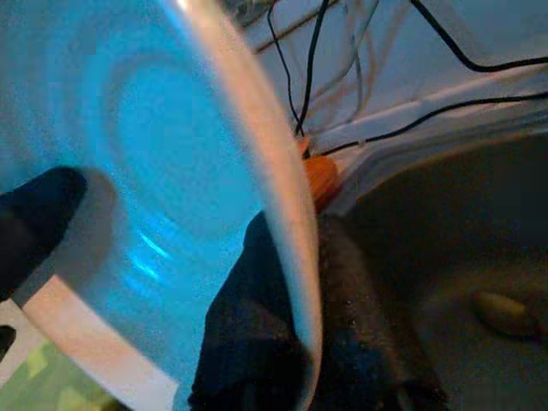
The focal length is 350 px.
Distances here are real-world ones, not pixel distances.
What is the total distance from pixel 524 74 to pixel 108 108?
0.441 m

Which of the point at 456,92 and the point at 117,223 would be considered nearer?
the point at 117,223

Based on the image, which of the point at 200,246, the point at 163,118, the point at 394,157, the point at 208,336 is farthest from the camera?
the point at 394,157

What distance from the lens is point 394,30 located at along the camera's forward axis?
1.448ft

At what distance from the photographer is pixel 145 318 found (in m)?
0.157

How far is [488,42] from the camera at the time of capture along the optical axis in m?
0.391

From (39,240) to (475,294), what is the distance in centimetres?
43.6

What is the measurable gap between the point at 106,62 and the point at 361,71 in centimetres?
44.9

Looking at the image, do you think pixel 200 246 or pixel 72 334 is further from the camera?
pixel 72 334

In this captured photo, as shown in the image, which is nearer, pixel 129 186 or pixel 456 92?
pixel 129 186

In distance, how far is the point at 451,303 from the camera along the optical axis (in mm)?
405

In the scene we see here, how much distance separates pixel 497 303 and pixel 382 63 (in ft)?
1.110

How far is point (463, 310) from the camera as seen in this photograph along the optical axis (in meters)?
0.398

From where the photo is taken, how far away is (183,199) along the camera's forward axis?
13.0 centimetres

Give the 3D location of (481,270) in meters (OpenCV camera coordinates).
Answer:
(0.247, 0.086, 0.401)

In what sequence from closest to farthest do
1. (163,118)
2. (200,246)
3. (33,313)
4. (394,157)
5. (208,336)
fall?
(208,336) < (163,118) < (200,246) < (33,313) < (394,157)

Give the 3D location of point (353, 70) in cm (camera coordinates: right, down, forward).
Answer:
(11.7, -19.0, 50.3)

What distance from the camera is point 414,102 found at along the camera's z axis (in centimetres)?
47.5

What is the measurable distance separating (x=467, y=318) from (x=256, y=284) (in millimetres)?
420

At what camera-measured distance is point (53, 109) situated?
133mm

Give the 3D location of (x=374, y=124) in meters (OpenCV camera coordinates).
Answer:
(0.152, -0.113, 0.516)

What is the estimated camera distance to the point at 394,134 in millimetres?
495

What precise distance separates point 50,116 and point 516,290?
0.458m
